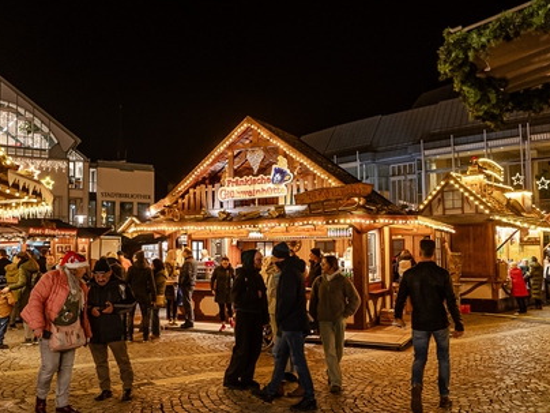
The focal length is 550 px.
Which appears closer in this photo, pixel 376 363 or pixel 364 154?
pixel 376 363

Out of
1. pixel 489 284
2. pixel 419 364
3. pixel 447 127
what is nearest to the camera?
pixel 419 364

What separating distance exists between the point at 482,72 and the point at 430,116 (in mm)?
33027

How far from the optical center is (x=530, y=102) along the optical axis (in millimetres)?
4336

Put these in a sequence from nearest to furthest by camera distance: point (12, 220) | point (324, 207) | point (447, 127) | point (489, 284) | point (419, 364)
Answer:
point (419, 364), point (324, 207), point (489, 284), point (12, 220), point (447, 127)

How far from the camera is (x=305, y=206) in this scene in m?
14.4

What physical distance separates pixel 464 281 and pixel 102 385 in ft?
46.4

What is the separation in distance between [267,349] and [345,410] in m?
4.10

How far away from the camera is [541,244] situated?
877 inches

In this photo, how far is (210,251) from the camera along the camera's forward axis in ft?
63.2

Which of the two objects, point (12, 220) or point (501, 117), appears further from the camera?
point (12, 220)

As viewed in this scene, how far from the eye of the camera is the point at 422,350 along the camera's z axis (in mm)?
6260

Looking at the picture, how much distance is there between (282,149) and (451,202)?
755 centimetres

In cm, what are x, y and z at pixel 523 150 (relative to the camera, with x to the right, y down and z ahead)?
(1410, -317, 3183)

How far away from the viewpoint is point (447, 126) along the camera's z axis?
3431 cm

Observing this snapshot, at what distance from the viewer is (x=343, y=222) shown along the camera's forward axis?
12.7 m

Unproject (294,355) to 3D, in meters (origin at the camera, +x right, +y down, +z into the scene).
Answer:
(0.23, 1.77, 6.58)

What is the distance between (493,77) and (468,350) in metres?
7.54

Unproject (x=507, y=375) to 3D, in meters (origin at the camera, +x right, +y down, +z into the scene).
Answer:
(3.36, 2.44, 8.07)

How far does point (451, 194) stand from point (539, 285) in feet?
13.6

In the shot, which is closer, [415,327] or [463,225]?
[415,327]

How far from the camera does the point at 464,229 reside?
18.8m

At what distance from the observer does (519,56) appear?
371 cm
